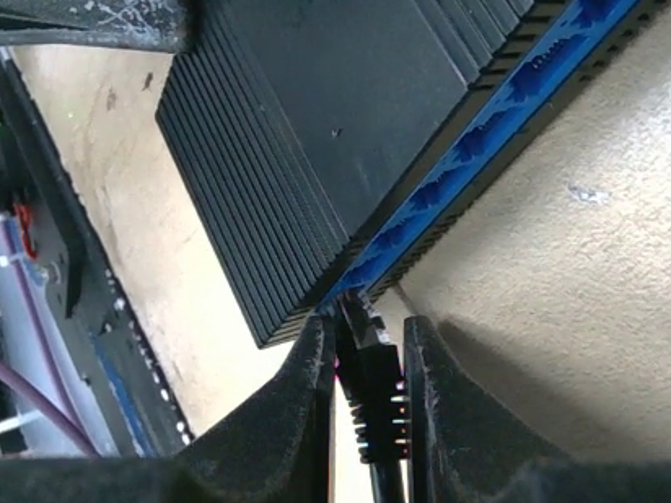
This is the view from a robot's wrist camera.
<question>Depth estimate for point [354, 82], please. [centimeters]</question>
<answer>10.8 centimeters.</answer>
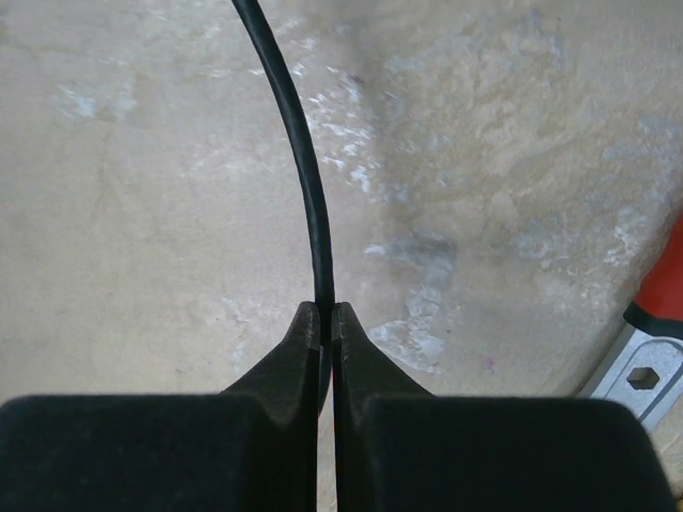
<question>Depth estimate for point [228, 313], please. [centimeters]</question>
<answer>20.7 centimeters.</answer>
